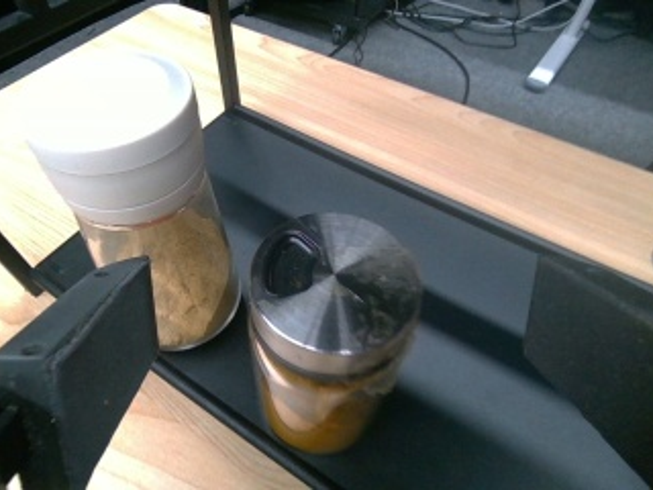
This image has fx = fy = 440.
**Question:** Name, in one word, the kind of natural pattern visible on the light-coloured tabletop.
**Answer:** Woodgrain

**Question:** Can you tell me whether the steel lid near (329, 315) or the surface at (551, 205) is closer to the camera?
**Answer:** The steel lid near (329, 315) is the nearer one.

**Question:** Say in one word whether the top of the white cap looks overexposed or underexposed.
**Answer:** Overexposed

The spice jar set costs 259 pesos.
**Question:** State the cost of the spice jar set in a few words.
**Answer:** 259 pesos

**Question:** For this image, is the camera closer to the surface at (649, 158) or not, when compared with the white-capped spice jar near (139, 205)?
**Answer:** No.

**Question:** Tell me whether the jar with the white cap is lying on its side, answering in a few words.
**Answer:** No, it's upright.

